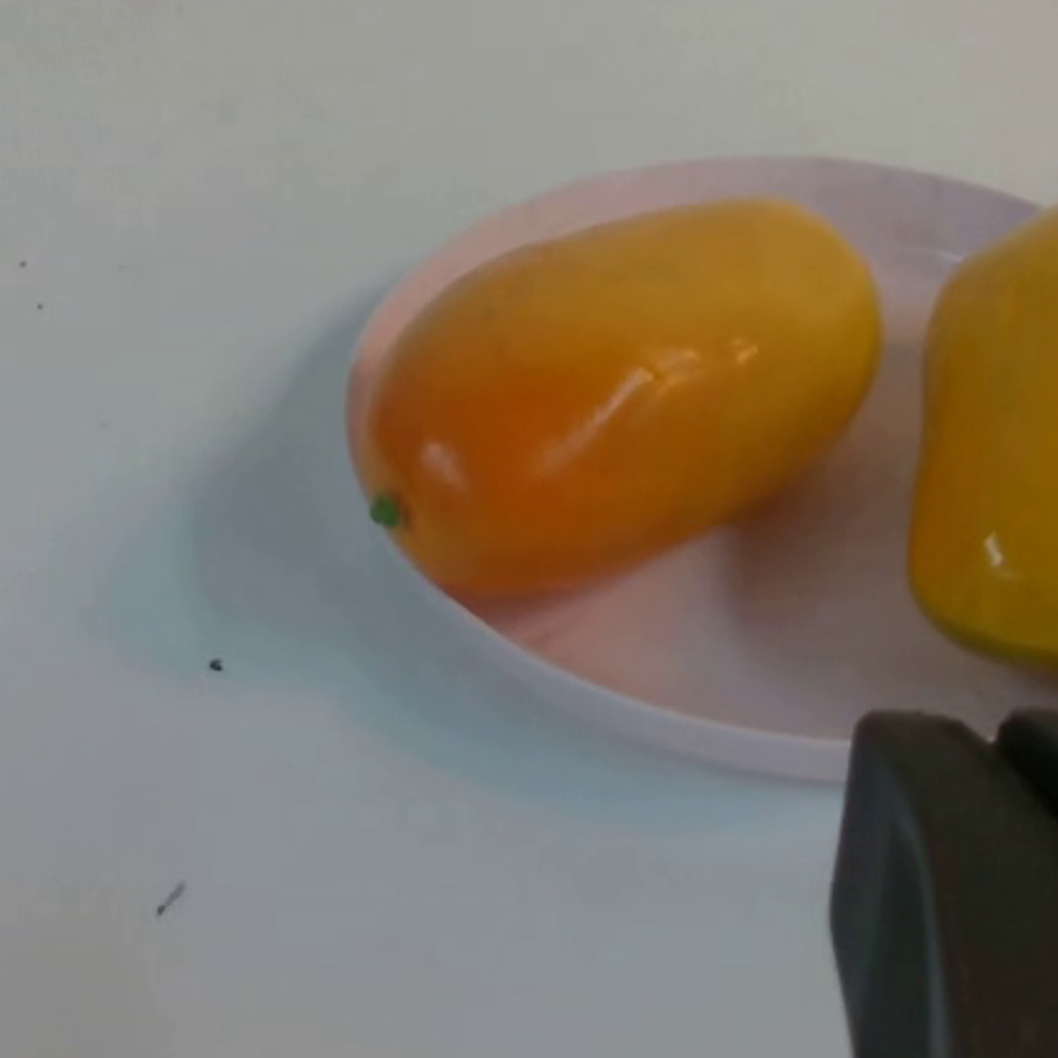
Q1. Give your best guess for how wide the mango at column 629, row 378 is.
A: 3.4 centimeters
B: 6.5 centimeters
A1. B

Q2. If I'm looking through this camera, how far away is the mango at column 629, row 378?
A: 15.7 centimeters
B: 9.4 centimeters
C: 44.0 centimeters
D: 26.3 centimeters
A2. D

